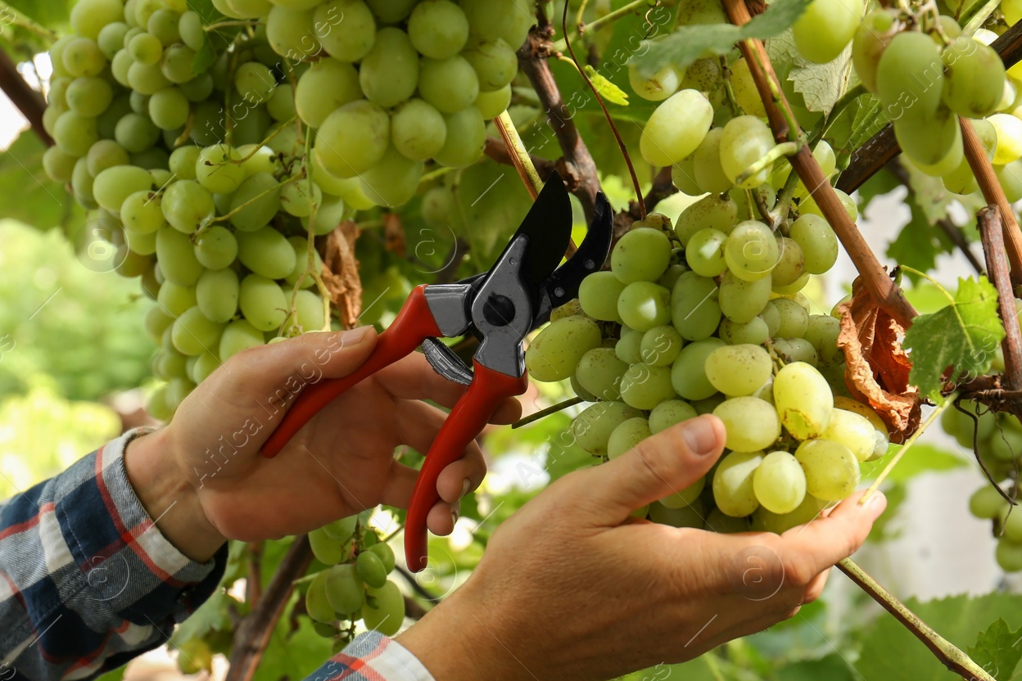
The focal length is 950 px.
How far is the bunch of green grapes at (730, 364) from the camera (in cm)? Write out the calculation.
Edge pixels: (527, 359), (839, 359)
Real span: about 14.6 cm
Span in pixels = 839 - 527 = 312 px
Depth = focal length * real span / span in pixels = 950 * 14.6 / 312 = 44.5 cm
